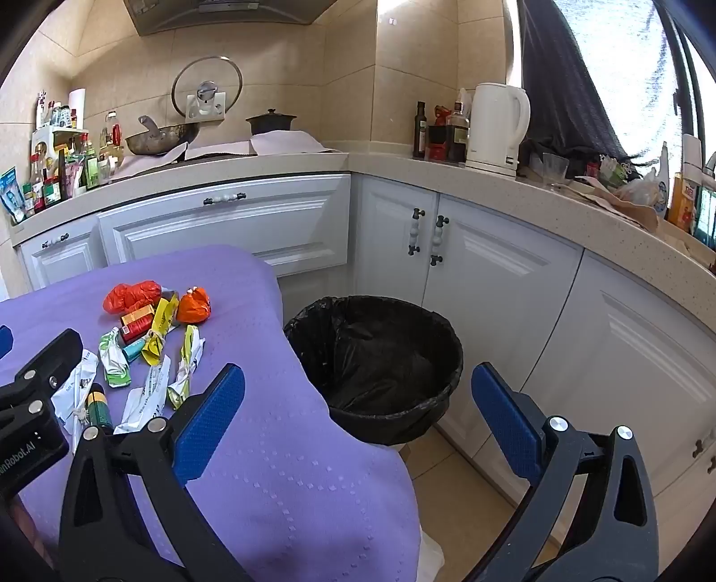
<question>How far does the surface at (367,288) lie from the point of view of this shot?</question>
<answer>Approx. 0.947 metres</answer>
<question>what is distance between the surface at (436,272) and the surface at (367,288)</question>
<answer>Approx. 0.343 metres</answer>
<question>Estimate how far from the lens the surface at (436,272) is.</question>
<answer>Approx. 0.645 metres</answer>
